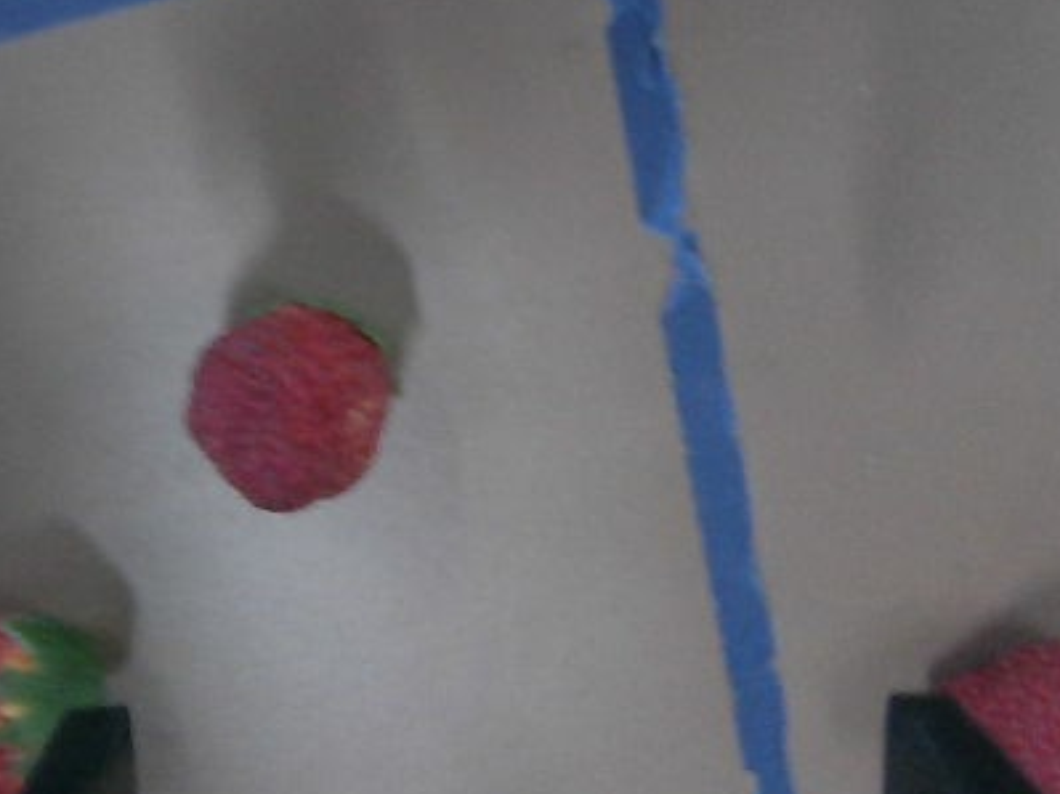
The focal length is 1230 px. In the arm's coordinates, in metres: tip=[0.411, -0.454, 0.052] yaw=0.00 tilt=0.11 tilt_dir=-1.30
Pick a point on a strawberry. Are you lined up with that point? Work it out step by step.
Strawberry: pixel (293, 386)
Going straight down, the gripper lands at: (469, 548)
Gap right in the image ~ -0.027 m
Gap up in the image ~ 0.039 m
Image right, in the arm's axes = (cos(yaw), sin(yaw)) = (cos(0.00), sin(0.00)) = (1.000, 0.000)
Image up, in the arm's axes = (-sin(yaw), cos(yaw)) = (0.000, 1.000)
Move = gap right * image right + gap up * image up = -0.027 * (1.000, 0.000) + 0.039 * (0.000, 1.000) = (-0.027, 0.039) m
Target = tip + move = (0.411, -0.454) + (-0.027, 0.039) = (0.384, -0.415) m
Distance to move = sqrt((-0.027)**2 + 0.039**2) = 0.047 m
Lined up (within 0.02 m)? 0.047 >= 0.02, so no
